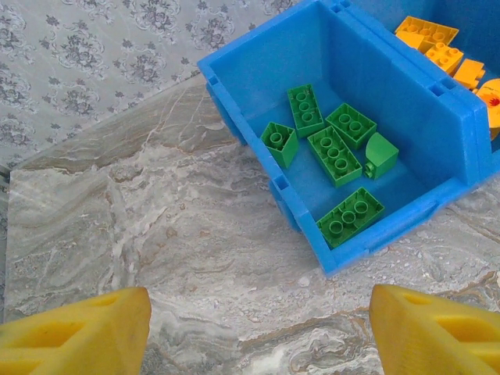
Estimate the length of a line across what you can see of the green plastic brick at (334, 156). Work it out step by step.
Actual span ≈ 6.8 cm
Edges: (318, 132), (351, 180)
Apparent span = sqrt((351 - 318)^2 + (180 - 132)^2) = 58 px
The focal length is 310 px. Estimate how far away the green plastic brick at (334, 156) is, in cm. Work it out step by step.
Distance = focal length * actual span / apparent span = 310 * 6.8 / 58 = 36.3 cm
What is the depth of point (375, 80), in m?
0.30
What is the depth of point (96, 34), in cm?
39.8
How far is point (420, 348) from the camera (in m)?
0.07
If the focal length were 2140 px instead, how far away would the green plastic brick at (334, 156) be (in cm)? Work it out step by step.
Distance = focal length * actual span / apparent span = 2140 * 6.8 / 58 = 250.9 cm
